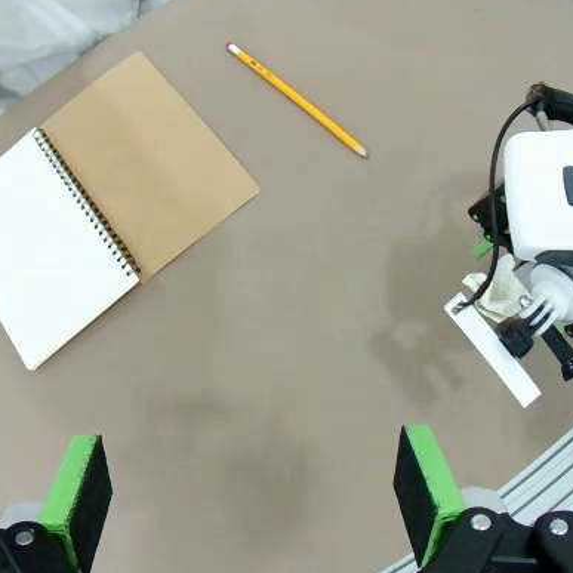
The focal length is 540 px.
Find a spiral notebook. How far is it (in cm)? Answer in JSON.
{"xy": [104, 191], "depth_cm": 51.3}
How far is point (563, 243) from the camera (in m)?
0.217
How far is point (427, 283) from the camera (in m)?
0.453
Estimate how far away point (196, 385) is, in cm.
47.1
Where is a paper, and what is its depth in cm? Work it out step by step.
Pixel: (147, 159)
Edge pixels: (95, 200), (200, 118)
Span in the image = sqrt((200 - 95)**2 + (200 - 118)**2) = 133 px
True span ~ 13.0 cm
Depth = focal length * true span / span in the image = 540 * 13.0 / 133 = 52.8 cm
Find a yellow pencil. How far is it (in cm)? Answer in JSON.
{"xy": [236, 51], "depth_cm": 50.7}
